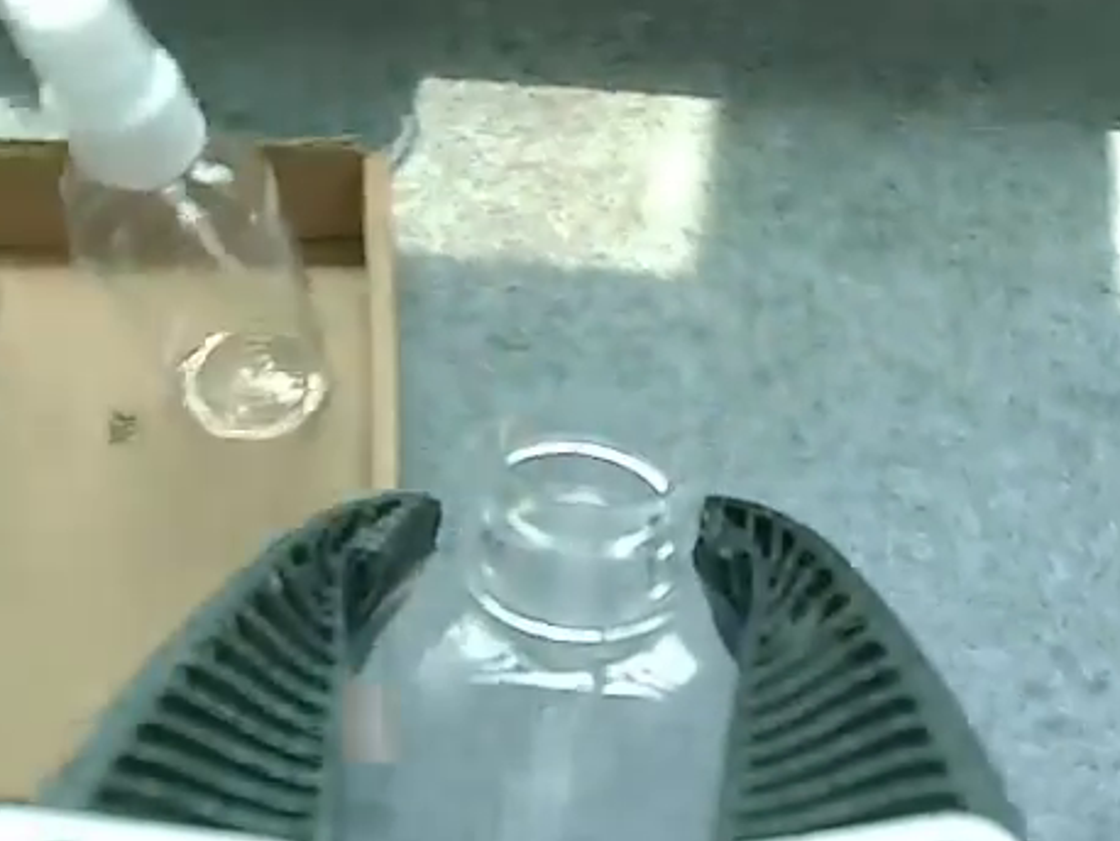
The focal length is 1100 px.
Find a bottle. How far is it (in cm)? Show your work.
Position in the image: (172, 201)
Edges: (74, 252), (229, 140)
Size in pixels = sqrt((229 - 74)^2 + (252 - 140)^2) = 191 px
True size: about 3.7 cm
Distance from the camera = focal length * true size / size in pixels = 1100 * 3.7 / 191 = 21.3 cm
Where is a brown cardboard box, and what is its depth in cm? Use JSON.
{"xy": [74, 539], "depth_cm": 26.4}
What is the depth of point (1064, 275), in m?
0.34
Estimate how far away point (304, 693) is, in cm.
9.1
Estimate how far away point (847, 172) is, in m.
0.35
